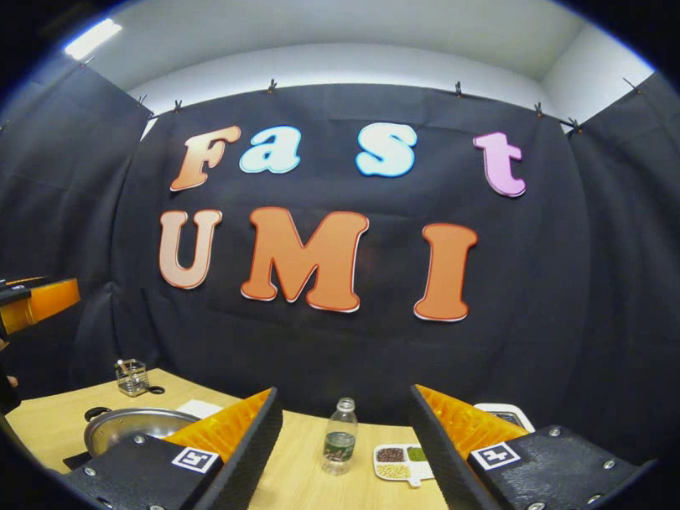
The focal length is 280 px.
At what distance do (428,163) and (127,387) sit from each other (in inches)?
44.66

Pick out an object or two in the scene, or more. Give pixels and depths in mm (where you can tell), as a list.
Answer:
- dark induction cooktop [75, 460]
- water bottle [339, 447]
- divided bean tray [401, 462]: 390 mm
- pot [135, 424]
- wire utensil holder [131, 377]

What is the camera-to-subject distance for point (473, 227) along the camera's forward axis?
72.0 cm

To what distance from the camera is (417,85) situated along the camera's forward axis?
2.829 feet

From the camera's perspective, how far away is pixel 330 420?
0.381 m

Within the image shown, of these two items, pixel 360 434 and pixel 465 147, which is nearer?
pixel 360 434

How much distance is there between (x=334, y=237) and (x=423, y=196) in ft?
0.968

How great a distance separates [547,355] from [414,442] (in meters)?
0.531

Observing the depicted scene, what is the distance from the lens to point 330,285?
29.22 inches

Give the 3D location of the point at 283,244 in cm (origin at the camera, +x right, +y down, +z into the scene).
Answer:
(-16.2, -3.5, 76.3)

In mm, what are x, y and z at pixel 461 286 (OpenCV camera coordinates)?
(344, 96, 700)

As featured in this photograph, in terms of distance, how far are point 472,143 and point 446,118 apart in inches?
5.46

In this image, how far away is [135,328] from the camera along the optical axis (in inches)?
27.92

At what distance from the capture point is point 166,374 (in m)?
0.671

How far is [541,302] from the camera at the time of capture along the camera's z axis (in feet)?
2.139

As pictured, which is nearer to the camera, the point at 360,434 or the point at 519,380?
the point at 360,434

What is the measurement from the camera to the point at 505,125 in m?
0.762
